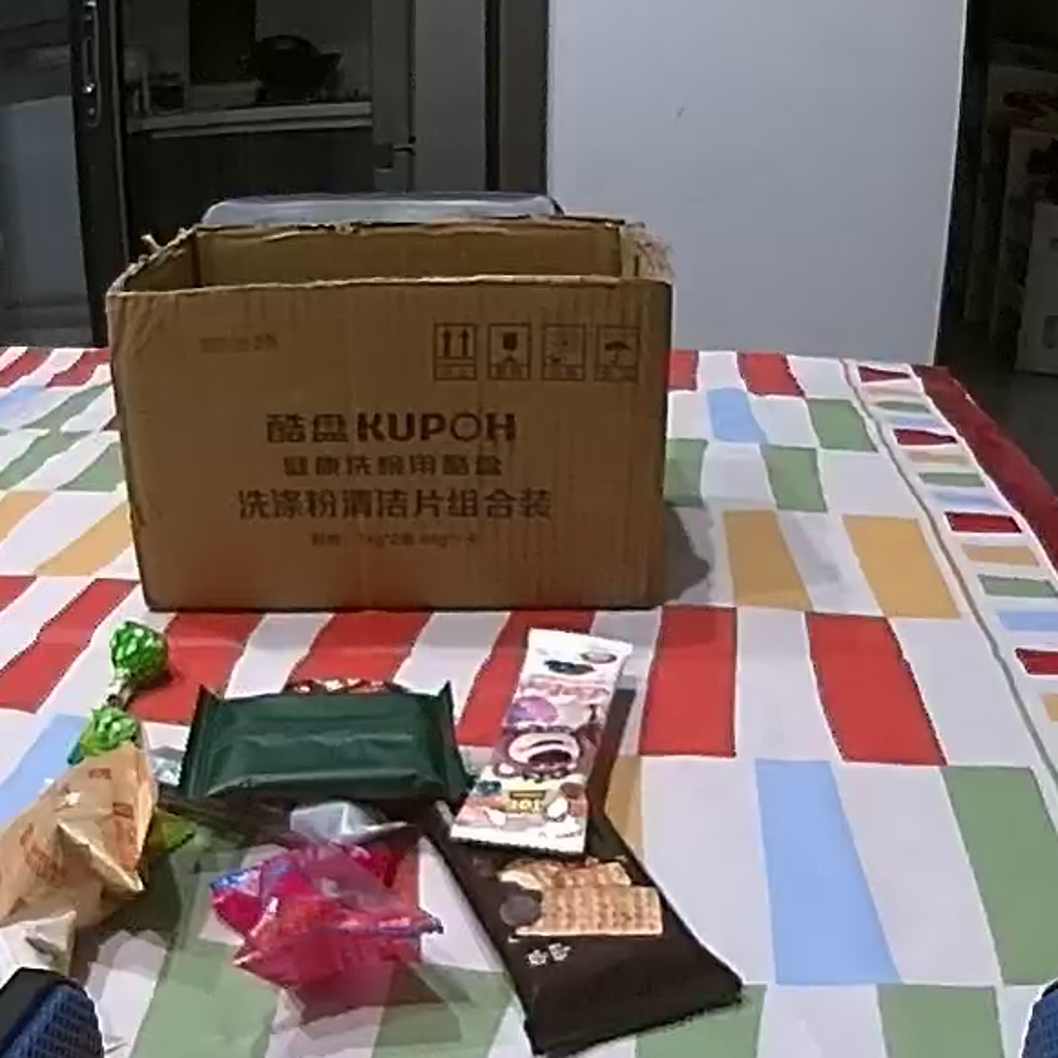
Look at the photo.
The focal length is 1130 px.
**Would cropping away the right half of this picture keep the part of the cardboard box at (349, 409) in view?
[a] yes
[b] no**
a

**Measured horizontally, which side edge of the photo is a shorter distance from the cardboard box at (349, 409): left or right?
[a] left
[b] right**
a

